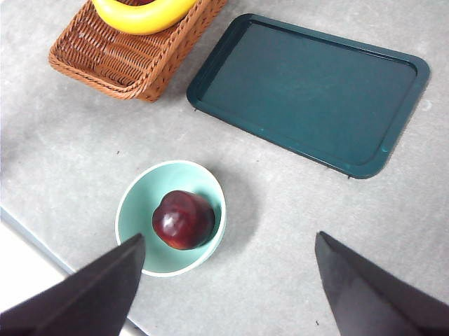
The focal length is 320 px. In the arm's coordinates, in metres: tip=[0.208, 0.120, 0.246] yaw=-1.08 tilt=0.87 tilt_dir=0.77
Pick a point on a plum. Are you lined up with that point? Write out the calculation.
Plum: pixel (183, 219)
Where the gripper would land if it went straight down: (297, 291)
Error right in the image ≈ -0.098 m
Error up in the image ≈ 0.061 m
Image right, in the arm's axes = (cos(yaw), sin(yaw)) = (cos(-1.08), sin(-1.08)) = (0.471, -0.882)
Image up, in the arm's axes = (-sin(yaw), cos(yaw)) = (0.882, 0.471)
Move = error right × image right + error up × image up = -0.098 × (0.471, -0.882) + 0.061 × (0.882, 0.471) = (0.008, 0.115) m
Target = tip + move = (0.208, 0.120) + (0.008, 0.115) = (0.216, 0.235) m
Length of the move = √(0.008² + 0.115²) = 0.115 m
Lined up (within 0.02 m)? 0.115 ≥ 0.02, so no
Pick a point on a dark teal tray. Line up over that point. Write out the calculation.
Dark teal tray: pixel (309, 91)
Where the gripper would land if it went straight down: (297, 291)
Error right in the image ≈ 0.036 m
Error up in the image ≈ 0.228 m
Image right, in the arm's axes = (cos(yaw), sin(yaw)) = (cos(-1.08), sin(-1.08)) = (0.471, -0.882)
Image up, in the arm's axes = (-sin(yaw), cos(yaw)) = (0.882, 0.471)
Move = error right × image right + error up × image up = 0.036 × (0.471, -0.882) + 0.228 × (0.882, 0.471) = (0.218, 0.076) m
Target = tip + move = (0.208, 0.120) + (0.218, 0.076) = (0.426, 0.196) m
Length of the move = √(0.218² + 0.076²) = 0.231 m
Lined up to begin with (within 0.02 m)? 0.231 ≥ 0.02, so no
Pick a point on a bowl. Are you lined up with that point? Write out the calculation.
Bowl: pixel (133, 209)
Where the gripper would land if it went straight down: (297, 291)
Error right in the image ≈ -0.162 m
Error up in the image ≈ 0.080 m
Image right, in the arm's axes = (cos(yaw), sin(yaw)) = (cos(-1.08), sin(-1.08)) = (0.471, -0.882)
Image up, in the arm's axes = (-sin(yaw), cos(yaw)) = (0.882, 0.471)
Move = error right × image right + error up × image up = -0.162 × (0.471, -0.882) + 0.080 × (0.882, 0.471) = (-0.006, 0.181) m
Target = tip + move = (0.208, 0.120) + (-0.006, 0.181) = (0.202, 0.301) m
Length of the move = √((-0.006)² + 0.181²) = 0.181 m
Lined up (within 0.02 m)? 0.181 ≥ 0.02, so no
